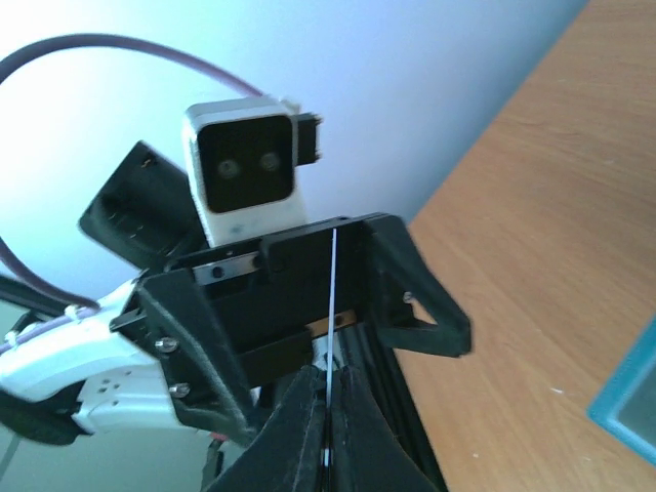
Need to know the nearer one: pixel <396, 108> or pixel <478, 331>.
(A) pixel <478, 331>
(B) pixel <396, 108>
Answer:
A
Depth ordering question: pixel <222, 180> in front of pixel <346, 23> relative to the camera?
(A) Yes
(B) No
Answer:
A
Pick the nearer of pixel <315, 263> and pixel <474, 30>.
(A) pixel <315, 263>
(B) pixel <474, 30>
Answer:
A
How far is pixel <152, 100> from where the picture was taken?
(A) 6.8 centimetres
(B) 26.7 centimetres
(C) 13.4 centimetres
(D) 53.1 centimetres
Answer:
D
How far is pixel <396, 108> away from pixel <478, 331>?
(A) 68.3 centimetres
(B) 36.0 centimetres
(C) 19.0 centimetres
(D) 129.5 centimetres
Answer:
B
